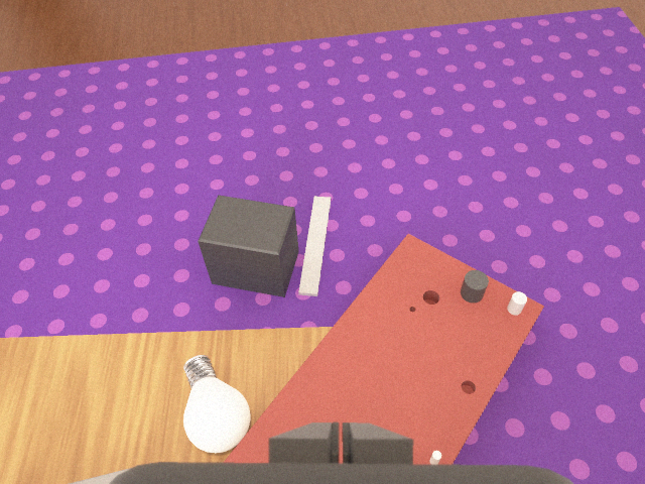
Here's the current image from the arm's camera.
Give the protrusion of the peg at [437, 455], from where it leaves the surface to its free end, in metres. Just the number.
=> 0.01
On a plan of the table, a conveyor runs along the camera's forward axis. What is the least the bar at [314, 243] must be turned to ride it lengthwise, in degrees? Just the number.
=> 8
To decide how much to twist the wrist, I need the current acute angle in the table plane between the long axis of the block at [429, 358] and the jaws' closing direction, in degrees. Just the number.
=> 55
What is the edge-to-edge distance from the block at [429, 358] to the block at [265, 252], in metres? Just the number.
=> 0.05
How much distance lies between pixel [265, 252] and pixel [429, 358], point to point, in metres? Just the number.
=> 0.12
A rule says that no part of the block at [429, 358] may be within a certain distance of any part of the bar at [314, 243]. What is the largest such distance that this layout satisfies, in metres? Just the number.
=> 0.03
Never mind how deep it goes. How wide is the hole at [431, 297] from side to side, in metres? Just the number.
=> 0.01
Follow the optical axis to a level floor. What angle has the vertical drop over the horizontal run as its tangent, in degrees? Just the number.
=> 53
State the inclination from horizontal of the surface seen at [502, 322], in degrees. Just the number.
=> 0
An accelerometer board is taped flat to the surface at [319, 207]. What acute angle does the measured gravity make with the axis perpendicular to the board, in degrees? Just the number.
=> 0
